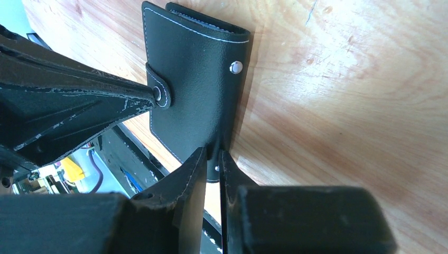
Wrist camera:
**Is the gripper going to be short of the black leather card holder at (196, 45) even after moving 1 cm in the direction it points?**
yes

